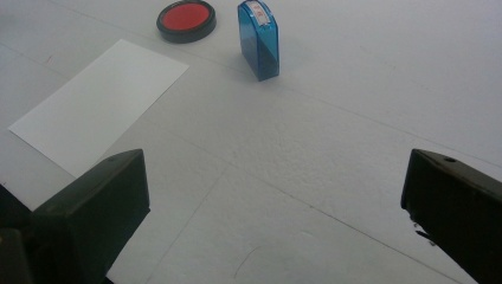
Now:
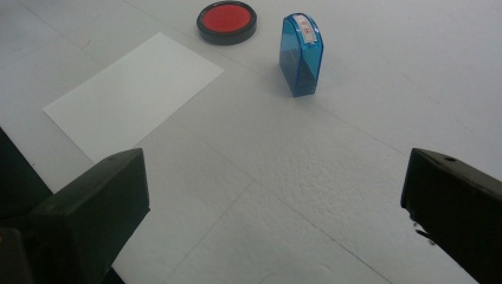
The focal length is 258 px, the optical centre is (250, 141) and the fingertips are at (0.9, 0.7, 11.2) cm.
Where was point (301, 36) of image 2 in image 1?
[255, 20]
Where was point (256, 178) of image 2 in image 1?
[231, 161]
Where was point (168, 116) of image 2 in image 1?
[138, 117]
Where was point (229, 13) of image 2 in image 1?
[187, 11]
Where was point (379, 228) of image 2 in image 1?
[353, 189]
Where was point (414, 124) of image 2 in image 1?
[376, 90]
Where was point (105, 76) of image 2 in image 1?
[71, 87]
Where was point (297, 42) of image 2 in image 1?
[252, 27]
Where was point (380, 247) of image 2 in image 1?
[356, 206]
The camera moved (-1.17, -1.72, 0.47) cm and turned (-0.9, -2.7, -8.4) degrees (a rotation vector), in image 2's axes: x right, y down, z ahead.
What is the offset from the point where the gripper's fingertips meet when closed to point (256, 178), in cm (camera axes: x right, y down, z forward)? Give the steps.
Same point in image 1: (231, 161)
Lens distortion: small
Corrected for the turn = (231, 161) rotated by (0.9, 2.7, 8.4) degrees = (241, 155)
Shift in y = 155 - 178 = -23 px
Pixels from centre = 155 - 141 = 14 px
Depth = (focal length * move down - pixels from centre * move ahead) / shift = (258 * (-1.72) - 14 * 0.47) / (-23) = (-443.76 - 6.58) / (-23) = -450.34 / (-23) = 19.6 cm
Right of the camera = (x - centre x) * depth / focal length = (256 - 250) * 19.6 / 258 = 0.5 cm
Down from the camera = (y - centre y) * depth / focal length = (178 - 141) * 19.6 / 258 = 2.8 cm
Offset = (right, down, depth) - fingertips = (0.5, 2.8, 19.6) - (0.9, 0.7, 11.2) = (-0.4, 2.1, 8.4) cm
Between the fingers? no
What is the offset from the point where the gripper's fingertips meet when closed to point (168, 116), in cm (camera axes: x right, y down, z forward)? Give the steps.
Same point in image 1: (138, 117)
Lens distortion: small
Corrected for the turn = (138, 117) rotated by (0.9, 2.7, 8.4) degrees = (157, 98)
Shift in y = 98 - 116 = -18 px
Pixels from centre = 98 - 141 = -43 px
Depth = (focal length * move down - pixels from centre * move ahead) / shift = (258 * (-1.72) - (-43) * 0.47) / (-18) = (-443.76 - (-20.21)) / (-18) = -423.55 / (-18) = 23.5 cm
Right of the camera = (x - centre x) * depth / focal length = (168 - 250) * 23.5 / 258 = -7.5 cm
Down from the camera = (y - centre y) * depth / focal length = (116 - 141) * 23.5 / 258 = -2.3 cm
Offset = (right, down, depth) - fingertips = (-7.5, -2.3, 23.5) - (0.9, 0.7, 11.2) = (-8.4, -3.0, 12.3) cm
Between the fingers? no
